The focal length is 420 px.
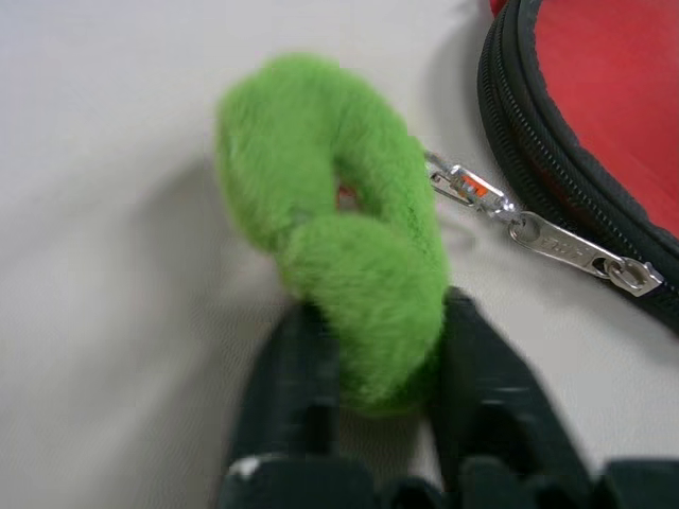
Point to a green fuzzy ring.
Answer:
[341, 222]

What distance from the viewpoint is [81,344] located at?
3.59 inches

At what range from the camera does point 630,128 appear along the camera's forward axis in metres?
0.122

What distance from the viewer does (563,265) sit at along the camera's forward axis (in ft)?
0.365

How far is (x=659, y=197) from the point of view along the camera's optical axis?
11.1 centimetres

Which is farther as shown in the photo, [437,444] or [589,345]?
[589,345]

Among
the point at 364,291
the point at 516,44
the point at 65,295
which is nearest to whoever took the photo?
the point at 364,291

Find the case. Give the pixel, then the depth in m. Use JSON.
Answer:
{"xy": [561, 179], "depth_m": 0.107}

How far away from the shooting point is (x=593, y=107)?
0.406 ft

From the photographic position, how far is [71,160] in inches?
4.40

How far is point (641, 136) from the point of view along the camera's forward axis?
0.121 meters

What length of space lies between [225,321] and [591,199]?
0.308 ft

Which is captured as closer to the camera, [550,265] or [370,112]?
[370,112]

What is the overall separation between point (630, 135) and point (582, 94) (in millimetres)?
18

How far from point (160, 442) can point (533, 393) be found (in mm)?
70

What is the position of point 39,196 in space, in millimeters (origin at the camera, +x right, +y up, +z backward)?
(-77, 16, -106)

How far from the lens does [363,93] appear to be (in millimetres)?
88

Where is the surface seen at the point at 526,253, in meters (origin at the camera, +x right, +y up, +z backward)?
(0.051, 0.001, -0.112)
